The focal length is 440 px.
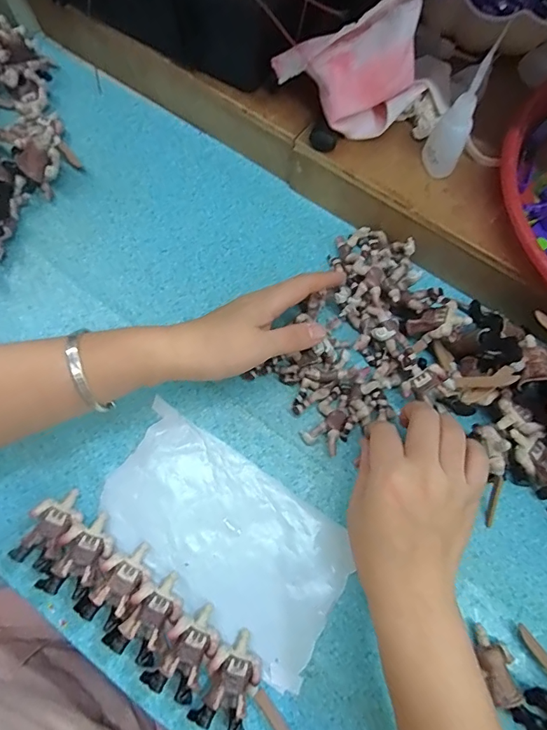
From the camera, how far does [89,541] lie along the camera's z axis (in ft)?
1.049

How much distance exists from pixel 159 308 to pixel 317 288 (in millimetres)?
147

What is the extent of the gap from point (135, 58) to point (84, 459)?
1.288ft

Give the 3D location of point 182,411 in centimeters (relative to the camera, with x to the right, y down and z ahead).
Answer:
(-7.7, 3.9, 37.2)

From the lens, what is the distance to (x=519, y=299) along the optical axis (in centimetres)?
37.5

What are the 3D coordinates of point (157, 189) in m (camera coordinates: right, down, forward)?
(-0.116, -0.176, 0.439)

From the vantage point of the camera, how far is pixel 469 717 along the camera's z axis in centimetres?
22.4

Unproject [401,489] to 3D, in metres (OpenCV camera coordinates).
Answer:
(0.077, 0.075, 0.264)

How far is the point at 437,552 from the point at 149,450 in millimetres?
226

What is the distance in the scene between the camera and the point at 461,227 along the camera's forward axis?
1.202 feet

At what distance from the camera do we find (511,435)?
34.0 centimetres

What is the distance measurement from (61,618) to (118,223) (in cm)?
34.0

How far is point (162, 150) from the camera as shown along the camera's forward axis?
1.487ft

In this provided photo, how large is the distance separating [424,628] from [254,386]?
213mm

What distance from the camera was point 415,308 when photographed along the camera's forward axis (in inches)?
14.63

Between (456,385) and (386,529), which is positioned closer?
(386,529)

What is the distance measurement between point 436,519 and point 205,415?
0.642 feet

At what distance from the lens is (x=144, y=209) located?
1.419 ft

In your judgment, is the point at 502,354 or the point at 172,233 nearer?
the point at 502,354

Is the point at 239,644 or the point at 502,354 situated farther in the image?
the point at 502,354

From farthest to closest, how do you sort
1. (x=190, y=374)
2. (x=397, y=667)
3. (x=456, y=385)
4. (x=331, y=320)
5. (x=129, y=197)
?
(x=129, y=197), (x=331, y=320), (x=456, y=385), (x=190, y=374), (x=397, y=667)

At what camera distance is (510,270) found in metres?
0.360

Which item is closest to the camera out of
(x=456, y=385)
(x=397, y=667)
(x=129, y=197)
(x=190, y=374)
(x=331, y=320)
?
(x=397, y=667)
